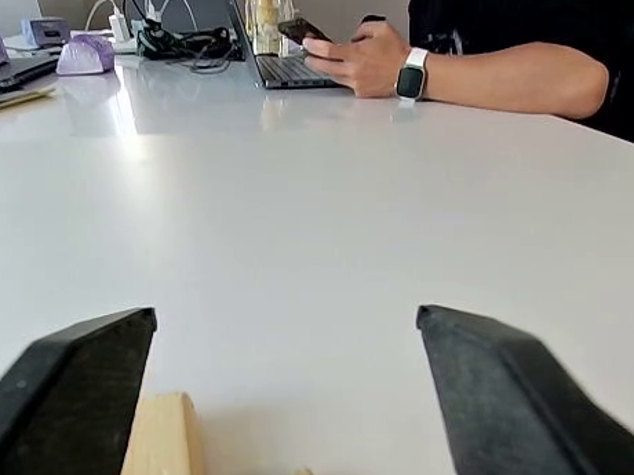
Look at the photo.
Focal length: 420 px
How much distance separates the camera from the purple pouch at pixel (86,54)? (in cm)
roughly 83.1 centimetres
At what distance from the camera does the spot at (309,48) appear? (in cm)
roughly 64.6 centimetres
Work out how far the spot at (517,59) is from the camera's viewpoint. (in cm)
roughly 58.9 centimetres
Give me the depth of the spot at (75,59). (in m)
roughly 0.821 metres
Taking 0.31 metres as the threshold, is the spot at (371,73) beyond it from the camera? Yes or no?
yes
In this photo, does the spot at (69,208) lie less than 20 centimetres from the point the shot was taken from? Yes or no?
no
